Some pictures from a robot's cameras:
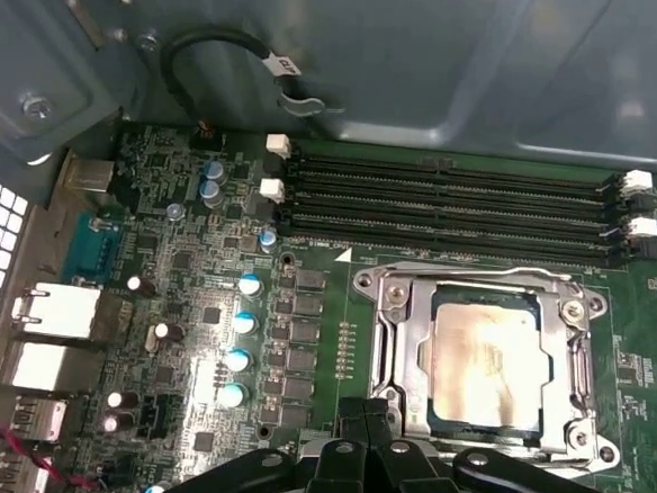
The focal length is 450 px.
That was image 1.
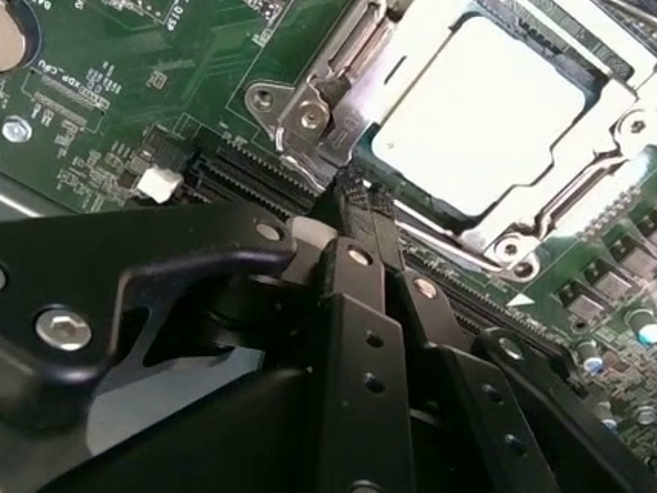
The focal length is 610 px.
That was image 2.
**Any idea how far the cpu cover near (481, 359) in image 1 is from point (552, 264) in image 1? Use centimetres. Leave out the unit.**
5

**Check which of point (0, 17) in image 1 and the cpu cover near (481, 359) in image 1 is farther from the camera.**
cpu cover near (481, 359) in image 1

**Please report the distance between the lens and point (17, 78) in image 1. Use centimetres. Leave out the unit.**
12

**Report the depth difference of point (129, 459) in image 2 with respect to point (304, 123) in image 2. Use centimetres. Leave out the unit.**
-10

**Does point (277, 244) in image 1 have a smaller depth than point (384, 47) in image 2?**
No

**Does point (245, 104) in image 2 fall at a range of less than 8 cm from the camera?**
No

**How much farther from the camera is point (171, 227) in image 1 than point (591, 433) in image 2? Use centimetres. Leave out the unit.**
8

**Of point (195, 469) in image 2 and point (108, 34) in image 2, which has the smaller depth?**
point (195, 469) in image 2

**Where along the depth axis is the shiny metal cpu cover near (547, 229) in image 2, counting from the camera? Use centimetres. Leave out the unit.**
18

